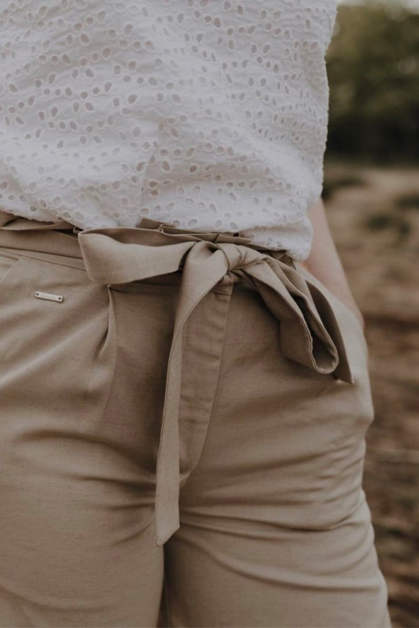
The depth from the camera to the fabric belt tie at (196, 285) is 988 millimeters.
